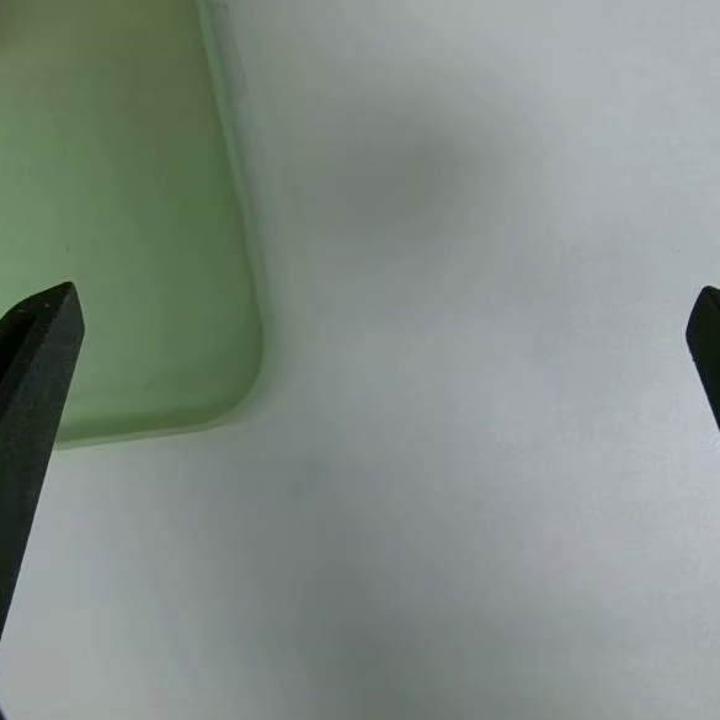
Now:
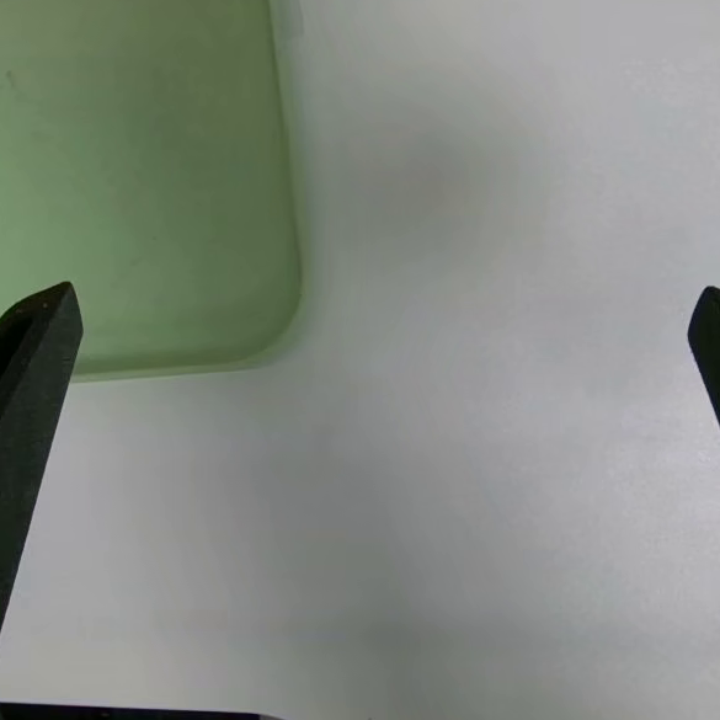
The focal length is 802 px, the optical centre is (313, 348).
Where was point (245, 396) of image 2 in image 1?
[216, 453]
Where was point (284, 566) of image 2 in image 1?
[268, 616]
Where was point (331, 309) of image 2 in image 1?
[294, 364]
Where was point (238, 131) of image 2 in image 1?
[188, 193]
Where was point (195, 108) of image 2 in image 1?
[143, 174]
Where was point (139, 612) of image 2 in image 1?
[130, 668]
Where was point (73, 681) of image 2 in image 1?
out of view
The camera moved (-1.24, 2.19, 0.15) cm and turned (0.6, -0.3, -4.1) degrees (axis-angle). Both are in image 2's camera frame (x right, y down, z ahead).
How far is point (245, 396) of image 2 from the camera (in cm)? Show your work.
Match in image 1: (216, 453)
Lens distortion: small
With the camera's turn undone = (216, 453) rotated by (-0.6, 0.3, 4.1) degrees = (213, 454)
Disparity in y = 454 − 396 = 58 px
Pixels from centre = 454 − 348 = 106 px
Depth = (focal length × move down − pixels from centre × move ahead) ÷ disparity = (802 × 2.19 − 106 × 0.15) ÷ 58 = (1756.38 − 15.9) ÷ 58 = 1740.48 ÷ 58 = 30.0 cm
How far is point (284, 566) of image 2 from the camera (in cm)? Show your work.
Match in image 1: (268, 616)
Lens distortion: small
With the camera's turn undone = (268, 616) rotated by (-0.6, 0.3, 4.1) degrees = (253, 621)
Disparity in y = 621 − 566 = 55 px
Pixels from centre = 621 − 348 = 273 px
Depth = (focal length × move down − pixels from centre × move ahead) ÷ disparity = (802 × 2.19 − 273 × 0.15) ÷ 55 = (1756.38 − 40.95) ÷ 55 = 1715.43 ÷ 55 = 31.2 cm
